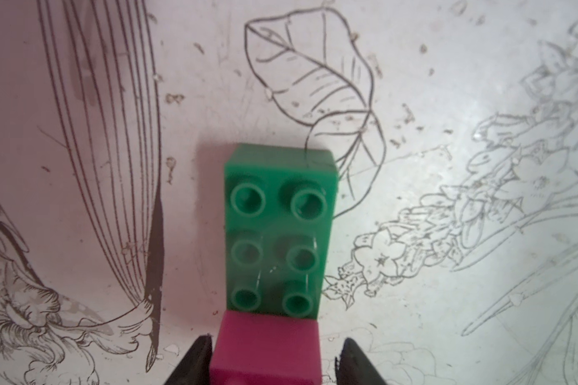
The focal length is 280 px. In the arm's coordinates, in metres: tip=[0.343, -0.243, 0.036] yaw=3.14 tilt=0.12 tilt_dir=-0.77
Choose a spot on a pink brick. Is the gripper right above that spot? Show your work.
Pink brick: at (264, 367)
Where the gripper would land: (277, 354)
Offset right in the image ≈ -0.003 m
Offset up in the image ≈ 0.012 m (as if seen from straight overhead; perspective puts the point's pixel below the landing spot)
Image right, in the arm's axes = (cos(yaw), sin(yaw)) = (cos(3.14), sin(3.14)) = (-1.000, 0.002)
Image up, in the arm's axes = (-sin(yaw), cos(yaw)) = (-0.002, -1.000)
Move = offset right × image right + offset up × image up = -0.003 × (-1.000, 0.002) + 0.012 × (-0.002, -1.000) = (0.003, -0.012) m
Goal = tip + move = (0.343, -0.243) + (0.003, -0.012) = (0.346, -0.255) m
Length of the move = √(0.003² + (-0.012)²) = 0.012 m
Lined up (within 0.02 m)? 0.012 < 0.02, so yes
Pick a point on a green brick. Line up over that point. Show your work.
Green brick: at (280, 228)
Where the gripper would land: (277, 354)
Offset right in the image ≈ 0.000 m
Offset up in the image ≈ 0.043 m
Image right, in the arm's axes = (cos(yaw), sin(yaw)) = (cos(3.14), sin(3.14)) = (-1.000, 0.002)
Image up, in the arm's axes = (-sin(yaw), cos(yaw)) = (-0.002, -1.000)
Move = offset right × image right + offset up × image up = 0.000 × (-1.000, 0.002) + 0.043 × (-0.002, -1.000) = (0.000, -0.043) m
Goal = tip + move = (0.343, -0.243) + (0.000, -0.043) = (0.343, -0.286) m
Length of the move = √(0.000² + (-0.043)²) = 0.043 m
Already lined up (within 0.02 m)? 0.043 ≥ 0.02, so no
